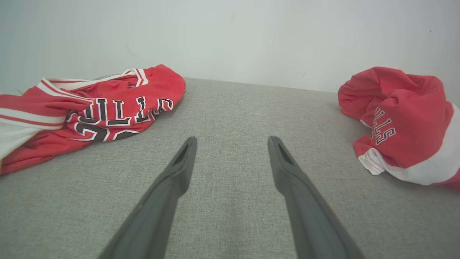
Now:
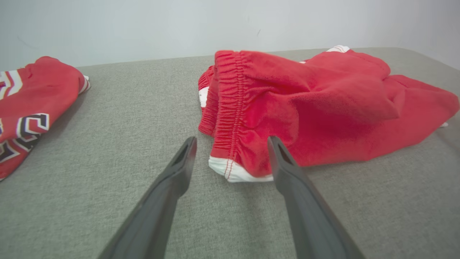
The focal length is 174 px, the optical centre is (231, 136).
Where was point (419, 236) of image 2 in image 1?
[418, 231]
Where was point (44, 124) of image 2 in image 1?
[170, 106]
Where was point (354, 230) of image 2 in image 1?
[368, 214]
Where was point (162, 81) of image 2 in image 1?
[235, 96]
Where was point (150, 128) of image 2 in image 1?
[231, 123]
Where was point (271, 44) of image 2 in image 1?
[314, 85]
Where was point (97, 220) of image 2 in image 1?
[203, 166]
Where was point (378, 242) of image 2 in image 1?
[385, 225]
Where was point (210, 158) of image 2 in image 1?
hidden
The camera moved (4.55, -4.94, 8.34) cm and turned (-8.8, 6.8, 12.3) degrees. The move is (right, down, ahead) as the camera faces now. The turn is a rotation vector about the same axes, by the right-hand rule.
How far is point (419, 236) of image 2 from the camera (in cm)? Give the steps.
Match in image 1: (418, 231)
Lens distortion: too large to triangulate
Depth ≈ 13.0 cm
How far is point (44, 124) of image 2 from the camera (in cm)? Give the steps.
Match in image 1: (170, 106)
Lens distortion: too large to triangulate
Depth ≈ 15.5 cm
